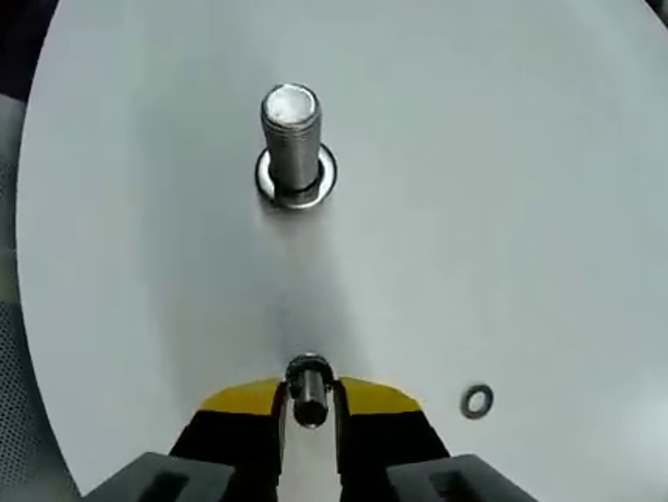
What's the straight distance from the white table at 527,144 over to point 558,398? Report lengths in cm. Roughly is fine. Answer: 16
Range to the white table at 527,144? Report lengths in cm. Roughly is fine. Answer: 18
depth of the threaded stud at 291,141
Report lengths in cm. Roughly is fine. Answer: 10
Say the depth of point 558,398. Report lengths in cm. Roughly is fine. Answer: 16
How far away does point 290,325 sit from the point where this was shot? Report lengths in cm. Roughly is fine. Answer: 15
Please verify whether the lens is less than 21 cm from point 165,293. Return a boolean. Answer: true
